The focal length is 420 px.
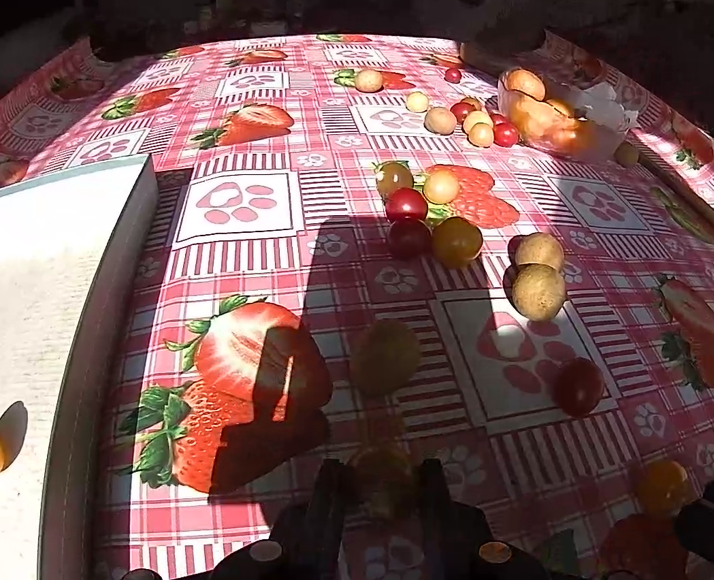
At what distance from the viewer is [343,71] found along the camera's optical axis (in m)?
0.44

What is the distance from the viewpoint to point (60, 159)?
11.61 inches

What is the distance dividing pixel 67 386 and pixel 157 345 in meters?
0.05

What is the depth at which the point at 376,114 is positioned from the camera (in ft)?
1.11

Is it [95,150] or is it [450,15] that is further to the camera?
[450,15]

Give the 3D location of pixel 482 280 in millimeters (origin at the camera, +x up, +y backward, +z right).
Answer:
(6, -199, 61)

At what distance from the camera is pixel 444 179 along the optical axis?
233mm

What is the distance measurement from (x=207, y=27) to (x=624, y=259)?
1958 millimetres

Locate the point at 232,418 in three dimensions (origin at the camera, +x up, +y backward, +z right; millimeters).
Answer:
(-44, -140, -45)

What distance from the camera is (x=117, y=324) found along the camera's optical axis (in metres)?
0.16

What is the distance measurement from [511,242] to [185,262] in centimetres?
17.2

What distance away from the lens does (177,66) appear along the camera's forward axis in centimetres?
47.7

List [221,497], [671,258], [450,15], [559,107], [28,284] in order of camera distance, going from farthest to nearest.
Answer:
[450,15]
[559,107]
[671,258]
[28,284]
[221,497]

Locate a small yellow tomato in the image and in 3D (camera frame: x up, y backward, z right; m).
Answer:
(383, 478), at (-0.054, -0.113, 0.007)

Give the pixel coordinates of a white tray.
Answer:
[58,376]

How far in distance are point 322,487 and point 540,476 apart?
0.271 feet

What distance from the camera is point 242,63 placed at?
454 mm

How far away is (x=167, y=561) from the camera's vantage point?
0.10 meters

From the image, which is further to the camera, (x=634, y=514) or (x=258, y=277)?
(x=258, y=277)
